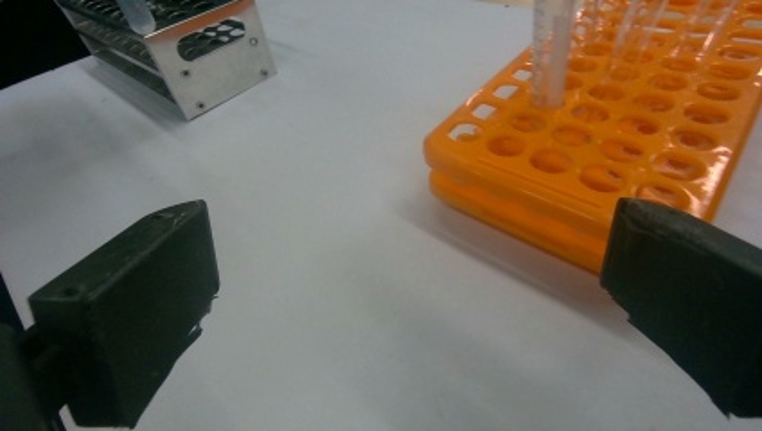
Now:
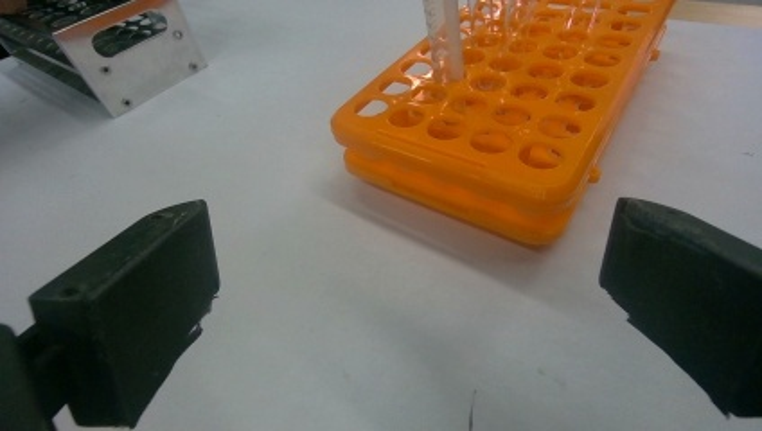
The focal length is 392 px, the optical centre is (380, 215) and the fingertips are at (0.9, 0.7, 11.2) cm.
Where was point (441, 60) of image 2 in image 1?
[537, 84]
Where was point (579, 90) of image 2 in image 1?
[697, 126]
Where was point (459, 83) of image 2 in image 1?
[558, 111]
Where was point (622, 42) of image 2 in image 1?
[740, 73]
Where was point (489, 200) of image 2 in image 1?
[594, 239]
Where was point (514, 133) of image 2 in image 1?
[627, 171]
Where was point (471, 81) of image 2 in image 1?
[572, 110]
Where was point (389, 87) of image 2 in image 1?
[481, 109]
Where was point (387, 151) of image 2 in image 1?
[479, 178]
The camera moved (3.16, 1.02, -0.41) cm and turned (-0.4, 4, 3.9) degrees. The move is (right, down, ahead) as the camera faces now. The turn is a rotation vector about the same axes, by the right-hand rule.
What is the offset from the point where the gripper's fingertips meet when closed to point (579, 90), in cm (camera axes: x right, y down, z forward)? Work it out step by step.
In image 1: (697, 126)
Lens distortion: small
With the camera's turn undone = (697, 126) rotated by (0.4, -4, -3.9) degrees = (648, 108)
Shift in x = 648 - 579 = 69 px
Pixels from centre = 648 - 380 = 268 px
Depth = (focal length × move right - pixels from centre × move ahead) / shift = (392 × 3.16 - 268 × (-0.41)) / 69 = (1238.72 - (-109.88)) / 69 = 1348.6 / 69 = 19.5 cm
Right of the camera = (x - centre x) × depth / focal length = (579 - 380) × 19.5 / 392 = 9.9 cm
Down from the camera = (y - centre y) × depth / focal length = (90 - 215) × 19.5 / 392 = -6.2 cm
Offset = (right, down, depth) - fingertips = (9.9, -6.2, 19.5) - (0.9, 0.7, 11.2) = (9.0, -6.9, 8.3) cm
Between the fingers? no
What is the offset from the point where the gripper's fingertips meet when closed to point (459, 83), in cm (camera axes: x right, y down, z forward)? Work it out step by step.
In image 1: (558, 111)
Lens distortion: small
With the camera's turn undone = (558, 111) rotated by (0.4, -4, -3.9) degrees = (519, 100)
Shift in x = 519 - 459 = 60 px
Pixels from centre = 519 - 380 = 139 px
Depth = (focal length × move right - pixels from centre × move ahead) / shift = (392 × 3.16 - 139 × (-0.41)) / 60 = (1238.72 - (-56.99)) / 60 = 1295.71 / 60 = 21.6 cm
Right of the camera = (x - centre x) × depth / focal length = (459 - 380) × 21.6 / 392 = 4.4 cm
Down from the camera = (y - centre y) × depth / focal length = (83 - 215) × 21.6 / 392 = -7.3 cm
Offset = (right, down, depth) - fingertips = (4.4, -7.3, 21.6) - (0.9, 0.7, 11.2) = (3.5, -8.0, 10.4) cm
Between the fingers? no
